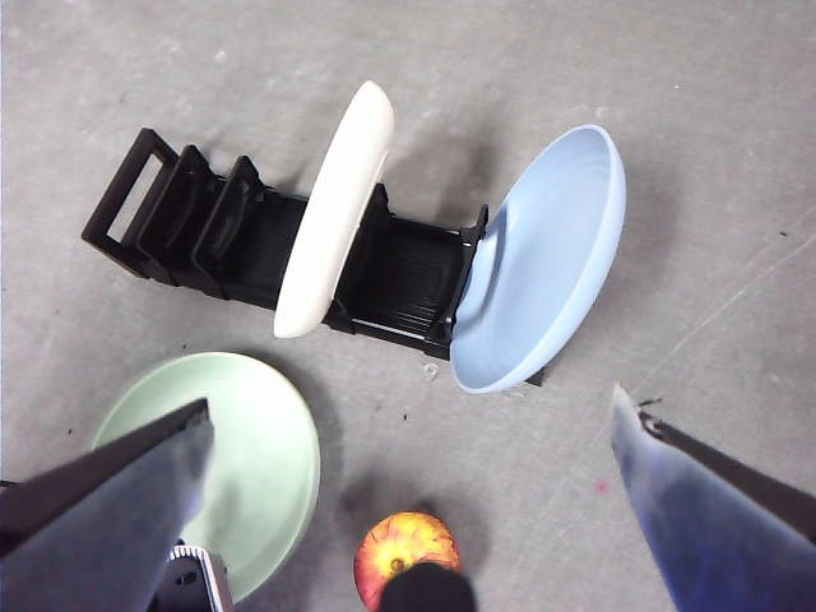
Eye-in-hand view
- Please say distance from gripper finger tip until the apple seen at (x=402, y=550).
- 27.2 centimeters
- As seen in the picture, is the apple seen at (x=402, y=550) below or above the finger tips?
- Below
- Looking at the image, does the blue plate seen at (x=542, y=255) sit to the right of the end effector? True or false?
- True
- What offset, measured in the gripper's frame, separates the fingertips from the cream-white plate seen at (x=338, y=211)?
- Left: 4.7 centimeters, up: 0.1 centimeters, forward: 22.2 centimeters
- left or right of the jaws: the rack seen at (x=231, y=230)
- Left
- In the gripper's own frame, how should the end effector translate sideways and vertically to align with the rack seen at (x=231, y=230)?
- Left: 17.1 centimeters, down: 5.6 centimeters
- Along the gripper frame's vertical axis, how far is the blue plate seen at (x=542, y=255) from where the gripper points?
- Down: 4.9 centimeters
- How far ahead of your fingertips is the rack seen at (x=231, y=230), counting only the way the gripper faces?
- 40.5 centimeters
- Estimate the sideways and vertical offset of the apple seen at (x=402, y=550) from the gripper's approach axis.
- Left: 1.0 centimeters, down: 20.9 centimeters
